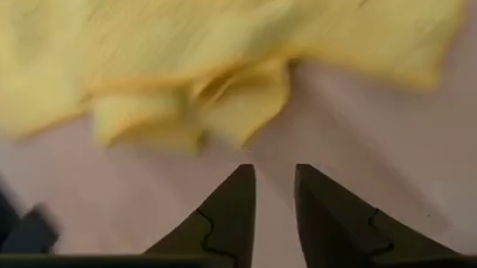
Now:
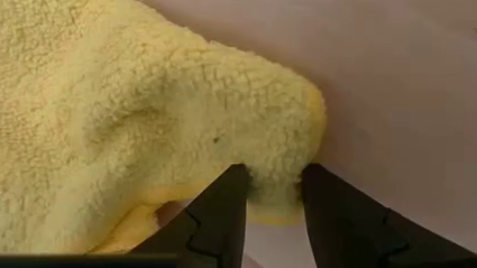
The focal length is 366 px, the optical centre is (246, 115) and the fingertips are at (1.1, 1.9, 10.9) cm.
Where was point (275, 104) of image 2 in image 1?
out of view
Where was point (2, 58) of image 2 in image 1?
out of view
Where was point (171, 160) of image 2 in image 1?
[320, 17]
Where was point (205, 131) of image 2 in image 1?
out of view
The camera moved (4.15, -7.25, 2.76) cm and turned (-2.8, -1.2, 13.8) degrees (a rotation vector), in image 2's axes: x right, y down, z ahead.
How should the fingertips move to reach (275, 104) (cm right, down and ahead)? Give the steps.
Same point in image 1: out of view, so can't triangulate
Estimated depth ≈ 10.0 cm
Right of the camera = (x - centre x) × depth / focal length = (275 - 246) × 10.0 / 366 = 0.8 cm
Down from the camera = (y - centre y) × depth / focal length = (104 - 115) × 10.0 / 366 = -0.3 cm
Offset = (right, down, depth) - fingertips = (0.8, -0.3, 10.0) - (1.1, 1.9, 10.9) = (-0.3, -2.2, -0.9) cm
If I closed now, would that point be between the fingertips? no
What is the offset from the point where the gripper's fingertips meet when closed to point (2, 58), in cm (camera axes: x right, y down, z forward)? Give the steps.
Same point in image 1: out of view, so can't triangulate
Estimated depth ≈ 12.5 cm
Right of the camera = (x - centre x) × depth / focal length = (2 - 246) × 12.5 / 366 = -8.3 cm
Down from the camera = (y - centre y) × depth / focal length = (58 - 115) × 12.5 / 366 = -1.9 cm
Offset = (right, down, depth) - fingertips = (-8.3, -1.9, 12.5) - (1.1, 1.9, 10.9) = (-9.4, -3.8, 1.6) cm
If I closed now, would that point be between the fingertips? no
